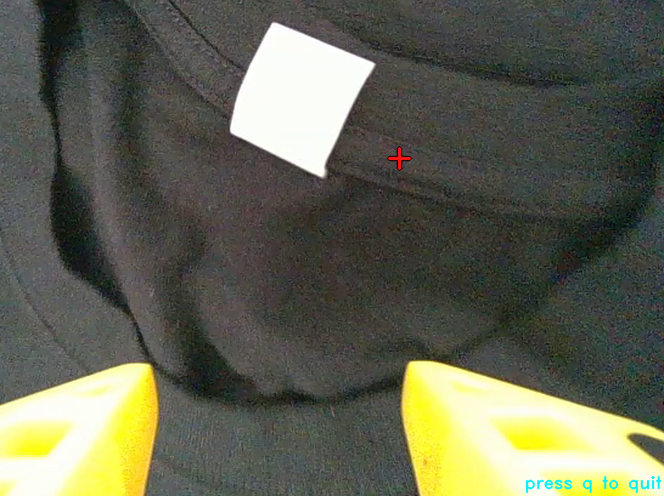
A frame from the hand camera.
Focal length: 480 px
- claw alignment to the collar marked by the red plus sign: 3.1 centimeters to the right / 3.1 centimeters up.
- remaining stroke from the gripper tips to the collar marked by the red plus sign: 4.6 centimeters.
